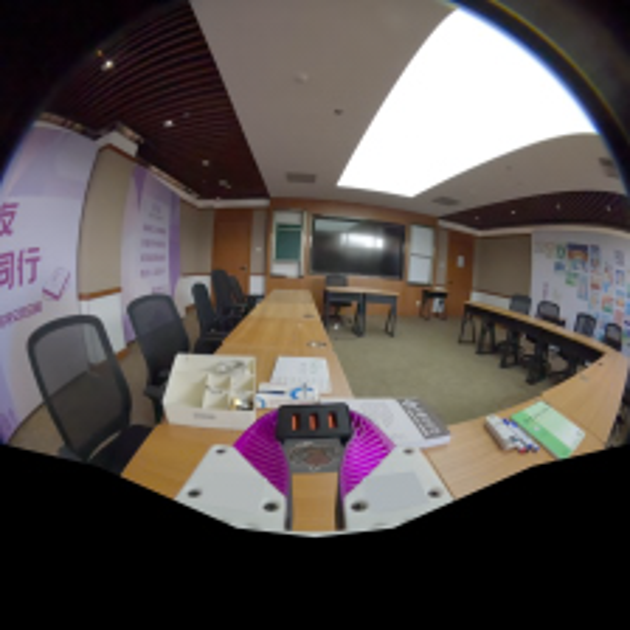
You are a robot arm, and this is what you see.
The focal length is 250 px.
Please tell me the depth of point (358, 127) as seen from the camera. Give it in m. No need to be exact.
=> 2.0 metres
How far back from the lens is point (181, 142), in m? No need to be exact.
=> 2.0 metres
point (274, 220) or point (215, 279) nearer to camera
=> point (215, 279)
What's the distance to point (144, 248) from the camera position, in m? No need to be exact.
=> 2.8 metres
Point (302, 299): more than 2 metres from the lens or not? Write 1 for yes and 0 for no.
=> 1
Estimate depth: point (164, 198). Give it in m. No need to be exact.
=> 3.2 metres
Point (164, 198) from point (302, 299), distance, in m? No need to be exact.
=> 3.0 metres
